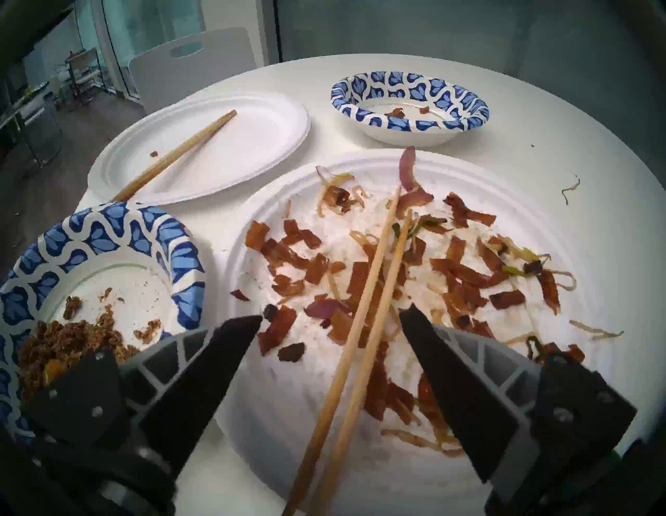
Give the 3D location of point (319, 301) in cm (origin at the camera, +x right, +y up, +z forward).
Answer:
(-0.6, -3.0, 15.0)

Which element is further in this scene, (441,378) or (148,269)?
(148,269)

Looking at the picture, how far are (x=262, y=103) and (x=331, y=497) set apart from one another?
0.41m

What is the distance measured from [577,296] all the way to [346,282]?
152 millimetres

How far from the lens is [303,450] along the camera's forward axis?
9.6 centimetres

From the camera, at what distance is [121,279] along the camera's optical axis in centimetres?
16.5

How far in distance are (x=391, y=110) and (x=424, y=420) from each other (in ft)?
1.16

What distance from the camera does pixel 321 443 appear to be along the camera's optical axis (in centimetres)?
9.7

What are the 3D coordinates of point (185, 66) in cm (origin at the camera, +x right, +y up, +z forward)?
(-48.1, 61.9, 73.2)

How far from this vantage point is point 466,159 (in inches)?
10.17

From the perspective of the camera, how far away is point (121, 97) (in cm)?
288.1

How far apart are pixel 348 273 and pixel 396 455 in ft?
0.34

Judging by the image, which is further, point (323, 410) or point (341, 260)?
point (341, 260)

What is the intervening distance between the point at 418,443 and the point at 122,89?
447.6cm

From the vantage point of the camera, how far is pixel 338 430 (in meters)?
0.11

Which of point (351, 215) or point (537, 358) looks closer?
point (537, 358)

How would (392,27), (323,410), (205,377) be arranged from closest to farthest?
(205,377) → (323,410) → (392,27)

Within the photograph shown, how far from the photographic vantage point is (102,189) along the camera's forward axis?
0.21m

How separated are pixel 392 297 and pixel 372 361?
45 millimetres

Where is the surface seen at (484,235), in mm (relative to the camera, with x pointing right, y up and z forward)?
(120, 13, 187)

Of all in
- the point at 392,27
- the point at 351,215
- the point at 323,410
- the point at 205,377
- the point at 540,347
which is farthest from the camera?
the point at 392,27

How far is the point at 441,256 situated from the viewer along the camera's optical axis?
175 millimetres

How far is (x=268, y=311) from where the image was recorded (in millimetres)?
149
